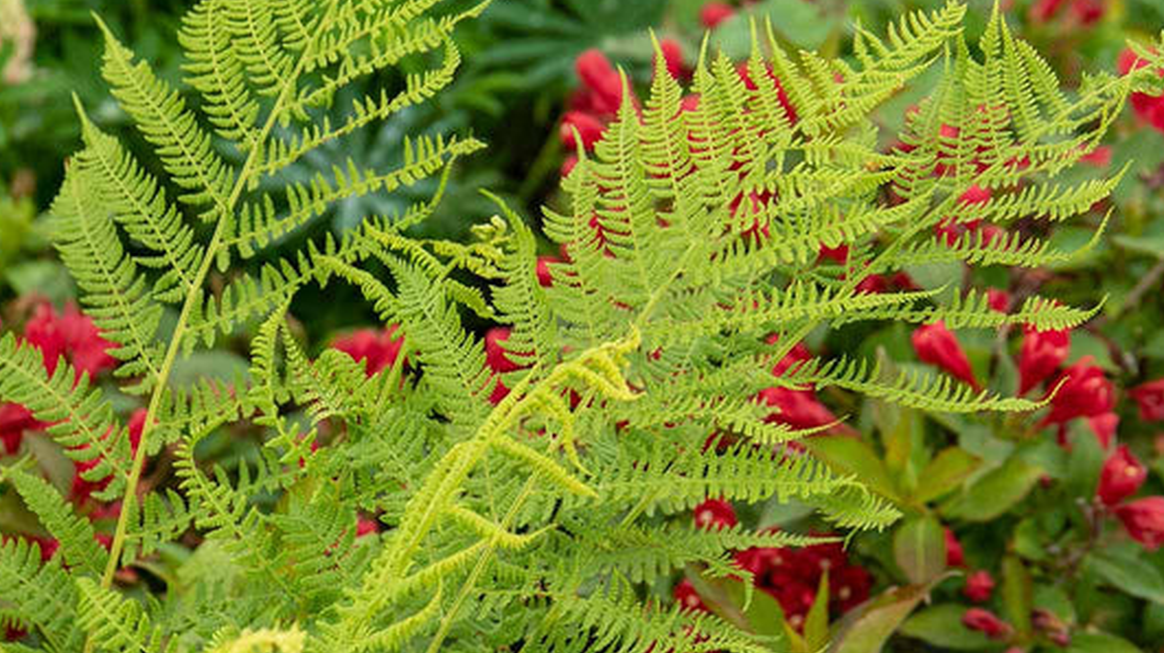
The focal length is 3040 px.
1. What is the distance between the camera and the red flower cluster @ (805, 577)? No need to be exact.
4 ft
